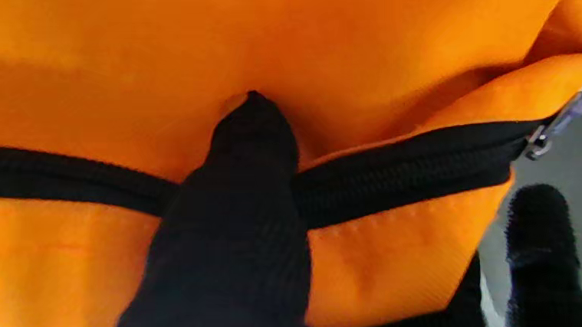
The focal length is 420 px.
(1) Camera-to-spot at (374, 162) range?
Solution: approximately 0.088 m
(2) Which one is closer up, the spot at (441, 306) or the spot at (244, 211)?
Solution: the spot at (244, 211)
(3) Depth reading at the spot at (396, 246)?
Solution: approximately 0.091 m
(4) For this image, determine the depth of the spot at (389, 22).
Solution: approximately 0.094 m
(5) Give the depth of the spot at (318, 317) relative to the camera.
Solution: approximately 0.092 m
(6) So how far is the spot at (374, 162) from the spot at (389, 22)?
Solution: approximately 0.034 m
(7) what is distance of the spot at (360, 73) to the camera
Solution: approximately 0.099 m
